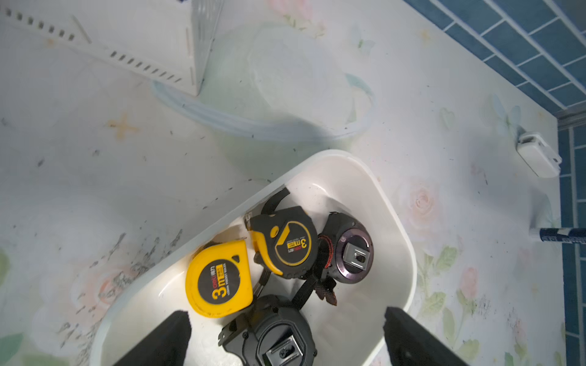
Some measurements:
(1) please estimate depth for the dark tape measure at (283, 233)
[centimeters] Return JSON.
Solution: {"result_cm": 19.2}
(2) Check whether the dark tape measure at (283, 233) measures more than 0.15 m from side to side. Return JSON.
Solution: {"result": false}
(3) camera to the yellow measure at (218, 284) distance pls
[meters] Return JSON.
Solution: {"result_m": 0.176}
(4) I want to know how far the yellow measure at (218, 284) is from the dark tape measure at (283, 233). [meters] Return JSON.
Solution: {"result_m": 0.069}
